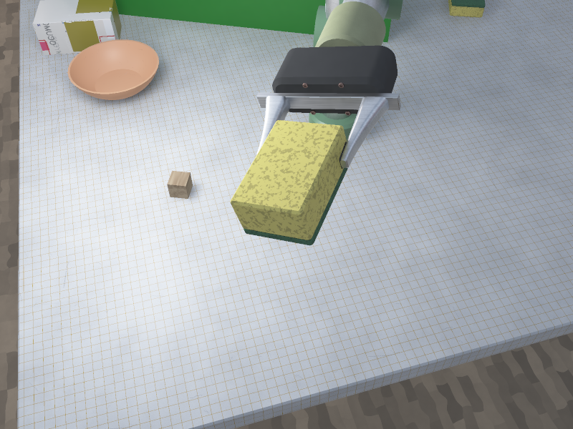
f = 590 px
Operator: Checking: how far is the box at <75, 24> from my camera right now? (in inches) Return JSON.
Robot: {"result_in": 37.7}
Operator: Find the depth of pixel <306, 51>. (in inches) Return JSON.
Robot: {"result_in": 21.9}
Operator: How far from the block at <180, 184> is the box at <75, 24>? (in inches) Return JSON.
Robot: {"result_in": 15.2}
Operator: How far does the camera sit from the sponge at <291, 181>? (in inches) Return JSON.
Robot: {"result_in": 17.7}
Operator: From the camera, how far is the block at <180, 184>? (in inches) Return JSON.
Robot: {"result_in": 30.3}
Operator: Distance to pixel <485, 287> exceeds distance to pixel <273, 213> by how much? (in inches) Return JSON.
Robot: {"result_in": 10.0}
